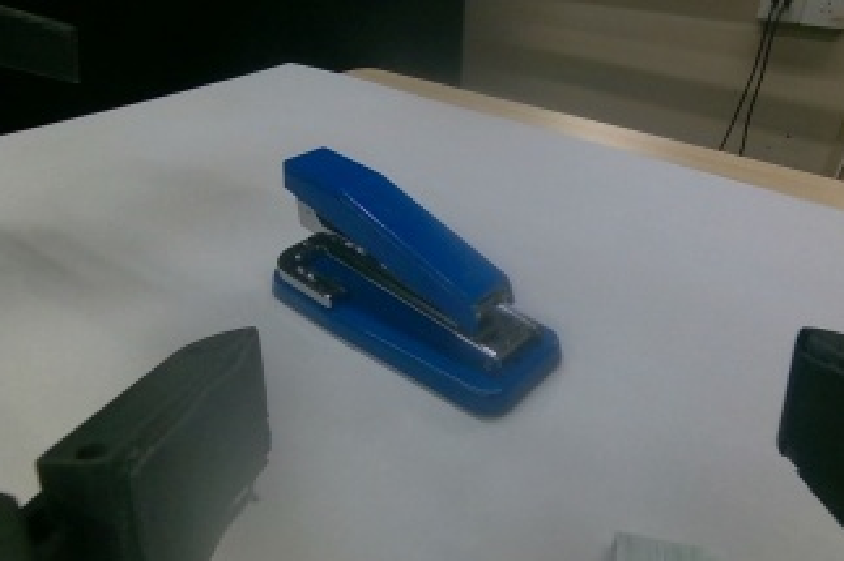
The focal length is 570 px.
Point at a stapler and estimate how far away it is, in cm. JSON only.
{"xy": [382, 277], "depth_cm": 23.1}
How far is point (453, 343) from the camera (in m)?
0.211
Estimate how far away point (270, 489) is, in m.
0.178
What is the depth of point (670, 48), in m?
1.333
